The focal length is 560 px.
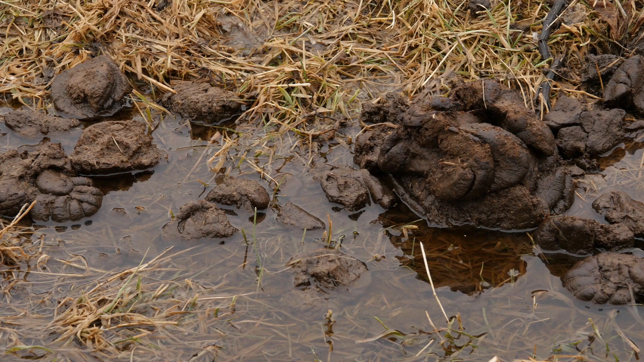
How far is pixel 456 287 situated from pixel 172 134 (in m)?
2.50

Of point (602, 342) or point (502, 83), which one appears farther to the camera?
point (502, 83)

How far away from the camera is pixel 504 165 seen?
3.40 m

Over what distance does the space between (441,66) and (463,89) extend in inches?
38.9

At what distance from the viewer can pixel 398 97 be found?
4.37m

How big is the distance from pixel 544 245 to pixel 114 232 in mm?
2707

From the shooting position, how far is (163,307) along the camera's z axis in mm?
3127

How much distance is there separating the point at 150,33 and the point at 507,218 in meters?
3.51

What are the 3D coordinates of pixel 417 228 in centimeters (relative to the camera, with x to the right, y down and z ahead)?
(62, 31, 362)

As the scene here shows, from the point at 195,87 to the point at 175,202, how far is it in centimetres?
123

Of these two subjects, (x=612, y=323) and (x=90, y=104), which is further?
(x=90, y=104)

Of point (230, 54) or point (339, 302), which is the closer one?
point (339, 302)

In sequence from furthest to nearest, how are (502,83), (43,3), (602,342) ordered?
(43,3)
(502,83)
(602,342)

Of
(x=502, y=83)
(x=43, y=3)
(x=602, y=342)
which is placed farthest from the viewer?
(x=43, y=3)

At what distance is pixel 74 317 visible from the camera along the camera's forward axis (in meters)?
2.98

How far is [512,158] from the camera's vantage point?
11.1 ft

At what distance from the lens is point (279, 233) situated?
11.9ft

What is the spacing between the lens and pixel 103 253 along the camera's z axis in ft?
11.3

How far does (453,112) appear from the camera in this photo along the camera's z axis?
365 centimetres

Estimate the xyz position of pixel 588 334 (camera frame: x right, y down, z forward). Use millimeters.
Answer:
(1399, 806, 2926)

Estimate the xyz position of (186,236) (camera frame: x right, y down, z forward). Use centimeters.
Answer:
(-85, 35, 350)

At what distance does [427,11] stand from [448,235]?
2.28 meters

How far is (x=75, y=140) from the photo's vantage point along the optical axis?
14.3ft
